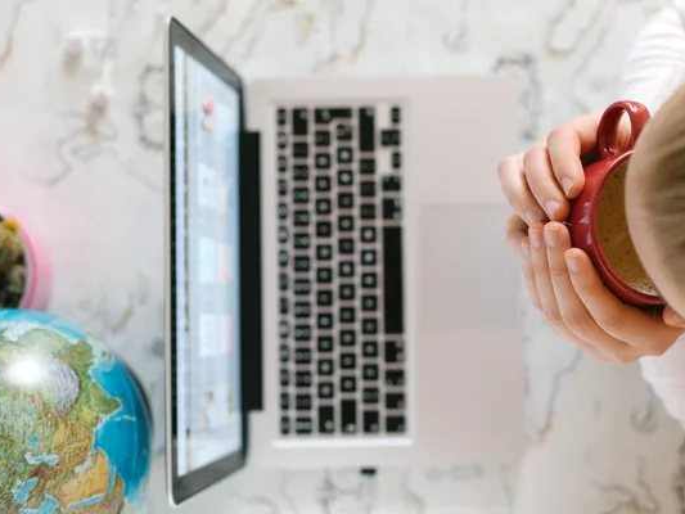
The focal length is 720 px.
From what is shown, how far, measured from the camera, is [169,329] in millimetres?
680

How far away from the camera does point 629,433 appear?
0.89 metres

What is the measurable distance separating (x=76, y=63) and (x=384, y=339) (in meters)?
0.53

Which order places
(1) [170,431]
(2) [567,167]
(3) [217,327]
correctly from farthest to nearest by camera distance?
(3) [217,327] → (1) [170,431] → (2) [567,167]

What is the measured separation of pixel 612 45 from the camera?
35.6 inches

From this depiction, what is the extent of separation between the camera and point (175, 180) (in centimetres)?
69

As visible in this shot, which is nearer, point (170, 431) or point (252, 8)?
point (170, 431)

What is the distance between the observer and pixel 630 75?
0.73 meters

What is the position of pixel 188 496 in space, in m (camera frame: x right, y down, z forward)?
(-0.15, 0.24, 0.71)

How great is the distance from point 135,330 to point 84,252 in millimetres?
120

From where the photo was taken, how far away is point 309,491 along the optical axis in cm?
91

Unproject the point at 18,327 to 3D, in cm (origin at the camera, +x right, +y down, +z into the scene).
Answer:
(-30, 7, 68)

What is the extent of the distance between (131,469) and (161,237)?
32cm

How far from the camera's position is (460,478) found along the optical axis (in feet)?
2.96

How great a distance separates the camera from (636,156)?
1.29ft

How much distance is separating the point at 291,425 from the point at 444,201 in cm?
32

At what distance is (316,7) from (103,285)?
449mm

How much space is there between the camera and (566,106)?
2.96 ft

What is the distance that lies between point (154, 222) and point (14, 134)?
0.71ft

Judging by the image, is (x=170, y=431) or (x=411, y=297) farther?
(x=411, y=297)

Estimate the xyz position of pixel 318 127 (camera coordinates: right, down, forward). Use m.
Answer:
(-0.03, -0.15, 0.84)

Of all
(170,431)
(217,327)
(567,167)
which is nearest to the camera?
(567,167)
